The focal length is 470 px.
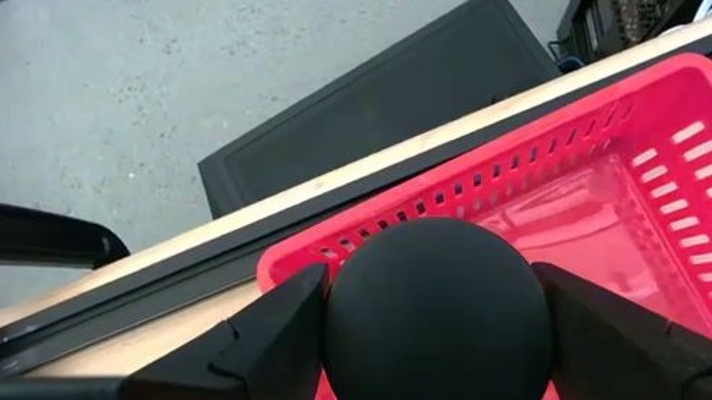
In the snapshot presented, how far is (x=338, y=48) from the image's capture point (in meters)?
1.117

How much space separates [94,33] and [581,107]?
139.3 cm

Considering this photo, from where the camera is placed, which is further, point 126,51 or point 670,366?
point 126,51

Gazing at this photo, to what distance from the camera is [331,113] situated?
588mm

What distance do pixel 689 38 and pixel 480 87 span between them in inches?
15.33

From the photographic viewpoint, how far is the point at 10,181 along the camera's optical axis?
1207 millimetres

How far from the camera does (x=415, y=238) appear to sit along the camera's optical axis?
0.304ft

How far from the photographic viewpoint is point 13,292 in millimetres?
1074

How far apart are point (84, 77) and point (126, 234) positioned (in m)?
0.435

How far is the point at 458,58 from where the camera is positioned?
1.871 ft

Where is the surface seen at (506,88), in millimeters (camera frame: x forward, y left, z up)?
(551, -181, 134)

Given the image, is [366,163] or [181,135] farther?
[181,135]

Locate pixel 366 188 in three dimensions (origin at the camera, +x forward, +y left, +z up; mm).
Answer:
(185, -4, 5)

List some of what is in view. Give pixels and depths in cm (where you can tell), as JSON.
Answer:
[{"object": "black round cap", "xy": [435, 311], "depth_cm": 8.8}, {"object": "red mesh tray", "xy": [670, 207]}]

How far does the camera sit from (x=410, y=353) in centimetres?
8.6

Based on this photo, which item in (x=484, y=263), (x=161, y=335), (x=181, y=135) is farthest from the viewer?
(x=181, y=135)

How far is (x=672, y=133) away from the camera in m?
0.150

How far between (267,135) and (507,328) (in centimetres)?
54.3
